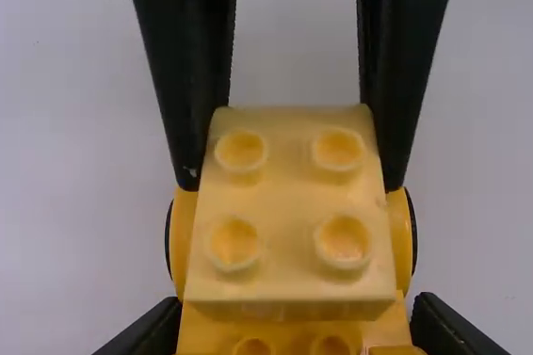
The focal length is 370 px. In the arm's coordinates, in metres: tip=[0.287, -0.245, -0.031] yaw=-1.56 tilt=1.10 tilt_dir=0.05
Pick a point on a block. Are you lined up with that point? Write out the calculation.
Block: pixel (288, 212)
Going straight down, the gripper lands at: (300, 315)
Offset right in the picture ~ 0.001 m
Offset up in the picture ~ 0.005 m
Picture right, in the arm's axes = (cos(yaw), sin(yaw)) = (cos(-1.56), sin(-1.56)) = (0.011, -1.000)
Picture up, in the arm's axes = (-sin(yaw), cos(yaw)) = (1.000, 0.011)
Move = offset right * picture right + offset up * picture up = 0.001 * (0.011, -1.000) + 0.005 * (1.000, 0.011) = (0.005, -0.001) m
Target = tip + move = (0.287, -0.245) + (0.005, -0.001) = (0.292, -0.246) m
Distance to move = sqrt(0.005**2 + (-0.001)**2) = 0.005 m
Lined up (within 0.02 m)? 0.005 < 0.02, so yes
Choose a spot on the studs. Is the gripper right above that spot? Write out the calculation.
Studs: pixel (343, 242)
Going straight down, the gripper lands at: (300, 315)
Offset right in the picture ~ 0.011 m
Offset up in the picture ~ 0.000 m
Picture right, in the arm's axes = (cos(yaw), sin(yaw)) = (cos(-1.56), sin(-1.56)) = (0.011, -1.000)
Picture up, in the arm's axes = (-sin(yaw), cos(yaw)) = (1.000, 0.011)
Move = offset right * picture right + offset up * picture up = 0.011 * (0.011, -1.000) + 0.000 * (1.000, 0.011) = (0.000, -0.011) m
Target = tip + move = (0.287, -0.245) + (0.000, -0.011) = (0.287, -0.256) m
Distance to move = sqrt(0.000**2 + (-0.011)**2) = 0.011 m
Lined up (within 0.02 m)? 0.011 < 0.02, so yes
